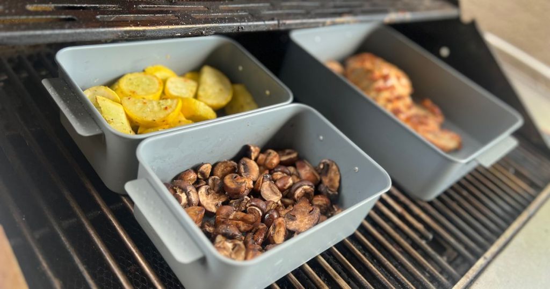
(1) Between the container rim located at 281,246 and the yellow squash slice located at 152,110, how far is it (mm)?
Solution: 178
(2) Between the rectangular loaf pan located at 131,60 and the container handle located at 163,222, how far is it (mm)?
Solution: 201
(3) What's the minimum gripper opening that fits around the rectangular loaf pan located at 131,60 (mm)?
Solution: 121
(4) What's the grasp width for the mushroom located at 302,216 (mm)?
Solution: 30
